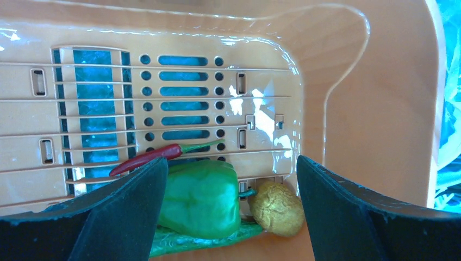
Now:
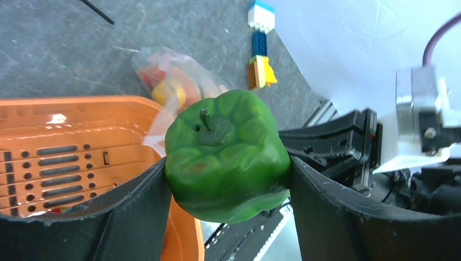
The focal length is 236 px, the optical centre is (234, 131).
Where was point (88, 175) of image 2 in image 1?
[217, 105]
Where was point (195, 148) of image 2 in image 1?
moved
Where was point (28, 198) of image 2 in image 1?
[146, 123]
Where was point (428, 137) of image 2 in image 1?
moved
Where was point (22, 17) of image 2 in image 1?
out of view
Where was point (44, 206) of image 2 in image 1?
[163, 137]
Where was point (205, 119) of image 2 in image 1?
moved
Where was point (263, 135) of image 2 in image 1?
out of view
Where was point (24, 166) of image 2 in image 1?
[143, 76]
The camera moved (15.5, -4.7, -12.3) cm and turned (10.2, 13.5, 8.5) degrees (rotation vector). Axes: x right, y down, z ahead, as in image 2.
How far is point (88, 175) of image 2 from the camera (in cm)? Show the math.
Same point in image 1: (217, 105)
Lens distortion: small
Corrected for the turn = (217, 105) rotated by (-10.2, -13.5, -8.5) degrees = (159, 154)
Parallax in x = 159 - 88 = 71 px
Pixels from centre = 159 - 234 = -75 px
Depth = (focal length * move right - pixels from centre * move ahead) / parallax = (236 * 15.5 - (-75) * (-12.3)) / 71 = (3658 - 922.5) / 71 = 2735.5 / 71 = 38.5 cm
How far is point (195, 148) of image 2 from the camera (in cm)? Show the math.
Same point in image 1: it moved, so can't triangulate
Depth by eye ≈ 12.0 cm
